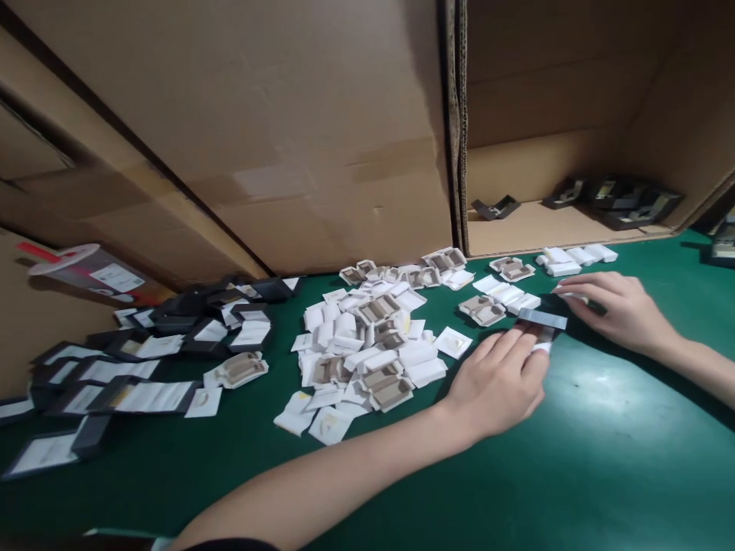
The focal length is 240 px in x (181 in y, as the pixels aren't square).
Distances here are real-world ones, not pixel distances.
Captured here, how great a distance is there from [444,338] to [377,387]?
0.368 feet

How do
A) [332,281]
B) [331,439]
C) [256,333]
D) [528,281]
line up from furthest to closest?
1. [332,281]
2. [256,333]
3. [528,281]
4. [331,439]

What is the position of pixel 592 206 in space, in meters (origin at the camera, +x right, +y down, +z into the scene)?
(0.450, -0.182, 0.420)

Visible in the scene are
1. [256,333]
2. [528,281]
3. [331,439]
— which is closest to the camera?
[331,439]

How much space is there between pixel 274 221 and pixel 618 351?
20.41 inches

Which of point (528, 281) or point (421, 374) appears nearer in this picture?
point (421, 374)

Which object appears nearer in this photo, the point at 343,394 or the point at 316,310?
the point at 343,394

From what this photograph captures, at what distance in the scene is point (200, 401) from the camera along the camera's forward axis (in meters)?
0.35

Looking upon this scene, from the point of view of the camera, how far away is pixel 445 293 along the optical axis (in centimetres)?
37.5

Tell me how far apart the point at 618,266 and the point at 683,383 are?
23.5 centimetres

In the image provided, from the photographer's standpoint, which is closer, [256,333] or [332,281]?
[256,333]

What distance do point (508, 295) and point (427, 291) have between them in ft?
0.40

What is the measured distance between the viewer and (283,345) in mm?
392

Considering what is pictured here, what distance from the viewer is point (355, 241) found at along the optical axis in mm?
416

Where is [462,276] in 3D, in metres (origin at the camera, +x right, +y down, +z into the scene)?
(0.161, 0.002, 0.388)

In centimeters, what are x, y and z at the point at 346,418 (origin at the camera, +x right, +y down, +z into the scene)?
(-2.1, 20.5, 26.7)

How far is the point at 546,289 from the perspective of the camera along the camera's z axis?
31.5 centimetres

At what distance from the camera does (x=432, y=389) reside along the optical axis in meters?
0.27

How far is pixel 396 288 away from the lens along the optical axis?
381 mm

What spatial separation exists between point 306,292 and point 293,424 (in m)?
0.26

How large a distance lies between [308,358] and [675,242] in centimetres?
62.8

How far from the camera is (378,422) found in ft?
0.88

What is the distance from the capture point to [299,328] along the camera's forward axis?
409mm
